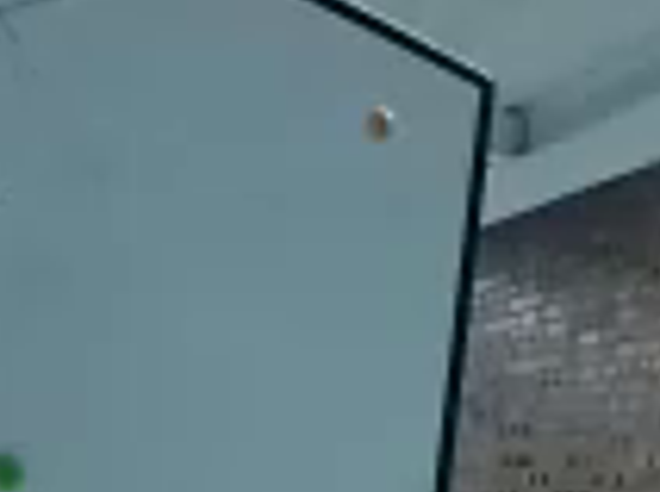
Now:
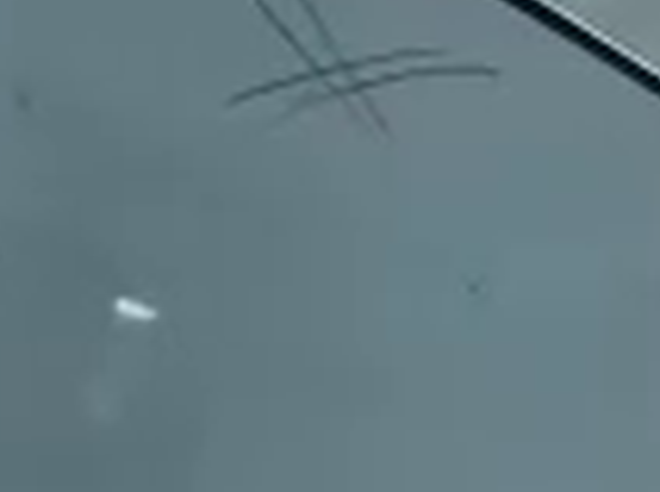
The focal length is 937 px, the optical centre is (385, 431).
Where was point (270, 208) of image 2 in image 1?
out of view
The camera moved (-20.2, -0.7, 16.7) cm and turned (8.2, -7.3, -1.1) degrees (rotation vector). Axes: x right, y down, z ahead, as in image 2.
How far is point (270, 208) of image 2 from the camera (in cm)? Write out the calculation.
In image 1: out of view, so can't triangulate
Depth by eye ≈ 58.9 cm
